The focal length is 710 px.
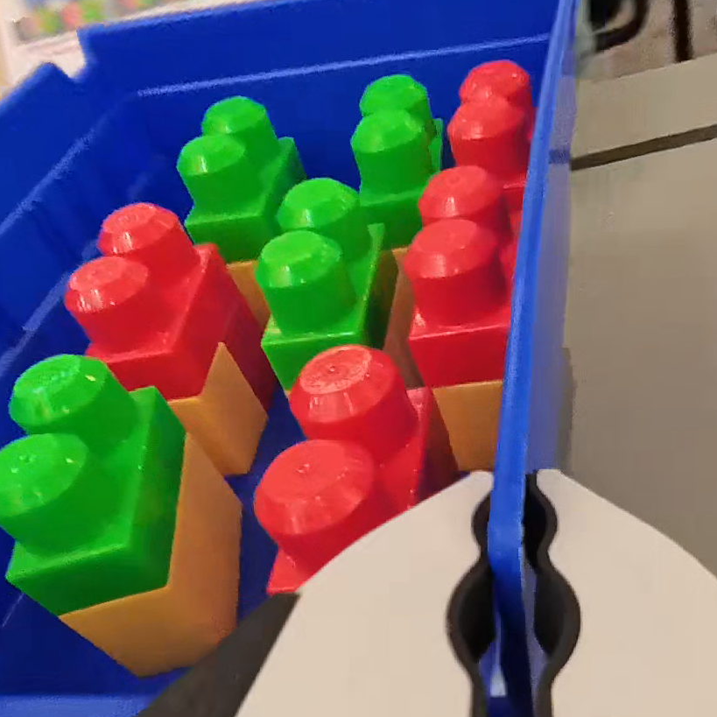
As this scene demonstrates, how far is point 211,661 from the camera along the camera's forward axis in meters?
0.083

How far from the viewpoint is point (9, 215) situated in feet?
1.006

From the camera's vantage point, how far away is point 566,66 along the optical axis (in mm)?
253

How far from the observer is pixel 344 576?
9.5 cm

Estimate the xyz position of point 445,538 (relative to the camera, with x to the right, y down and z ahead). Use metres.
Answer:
(0.013, 0.028, 0.101)

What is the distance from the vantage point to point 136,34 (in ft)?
1.181

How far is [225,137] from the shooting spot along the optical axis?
0.315m

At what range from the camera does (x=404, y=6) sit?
324 millimetres

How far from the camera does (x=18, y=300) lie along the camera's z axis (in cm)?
29.7

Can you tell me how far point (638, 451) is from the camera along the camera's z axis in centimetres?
28.7
